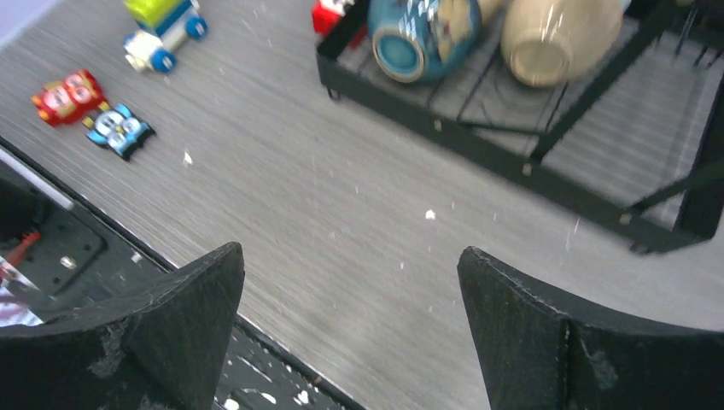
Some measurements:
What's the camera's distance to the spot at pixel (58, 85)? I need it in inches.
17.2 inches.
Find the depth of the spot at pixel (123, 124). I need it in inches.
16.4 inches.
Tell me the distance between the camera and the spot at pixel (190, 362). I need it in inches.
4.1 inches.
The spot at pixel (604, 182) and the spot at pixel (83, 363): which of them is farther from the lens?
The spot at pixel (604, 182).
What's the depth to the spot at pixel (420, 49)? I need it in inches.
13.9 inches.
